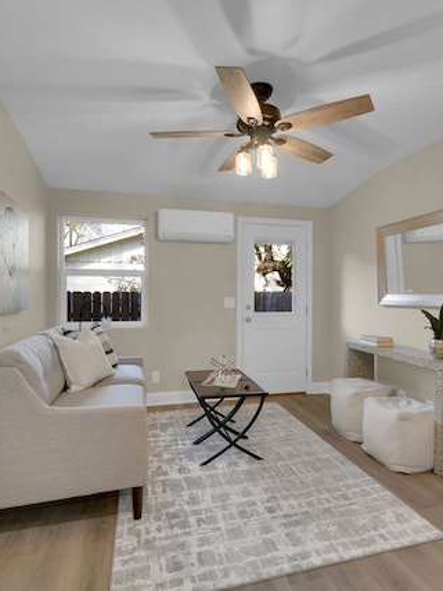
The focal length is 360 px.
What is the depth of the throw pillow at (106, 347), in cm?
321.1
